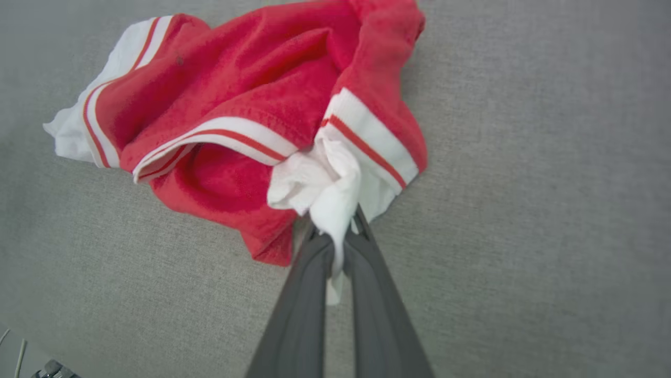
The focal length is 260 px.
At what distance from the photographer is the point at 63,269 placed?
8.05 inches

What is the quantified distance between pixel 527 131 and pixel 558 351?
12.8 centimetres

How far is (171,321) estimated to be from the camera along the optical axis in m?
0.176

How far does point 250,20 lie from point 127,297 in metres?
0.215

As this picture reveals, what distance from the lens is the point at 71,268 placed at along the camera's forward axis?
20.2 centimetres

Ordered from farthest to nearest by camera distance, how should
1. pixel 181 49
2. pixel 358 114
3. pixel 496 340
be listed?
1. pixel 181 49
2. pixel 496 340
3. pixel 358 114

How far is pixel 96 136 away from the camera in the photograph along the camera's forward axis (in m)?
0.167

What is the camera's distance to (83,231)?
8.03 inches

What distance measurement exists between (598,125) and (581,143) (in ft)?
0.060

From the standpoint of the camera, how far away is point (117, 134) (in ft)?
0.552

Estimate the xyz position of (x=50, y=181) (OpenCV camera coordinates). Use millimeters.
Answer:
(-258, -4, 221)

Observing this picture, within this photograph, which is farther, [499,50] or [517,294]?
[499,50]

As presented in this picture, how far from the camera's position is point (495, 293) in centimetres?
14.2

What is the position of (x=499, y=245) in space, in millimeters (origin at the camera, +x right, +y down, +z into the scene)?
(96, 35, 146)

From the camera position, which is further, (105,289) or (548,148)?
(105,289)

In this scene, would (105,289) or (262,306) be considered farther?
(105,289)

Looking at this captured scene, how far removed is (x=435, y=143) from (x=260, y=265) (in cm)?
13.9

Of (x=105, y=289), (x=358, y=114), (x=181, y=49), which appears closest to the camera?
(x=358, y=114)

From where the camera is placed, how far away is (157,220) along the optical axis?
0.189 m

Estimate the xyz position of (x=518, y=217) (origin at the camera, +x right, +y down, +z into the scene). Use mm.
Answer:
(109, 18, 147)

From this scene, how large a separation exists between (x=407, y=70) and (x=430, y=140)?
5.6 centimetres

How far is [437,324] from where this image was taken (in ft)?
0.474

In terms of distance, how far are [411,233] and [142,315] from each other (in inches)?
7.88
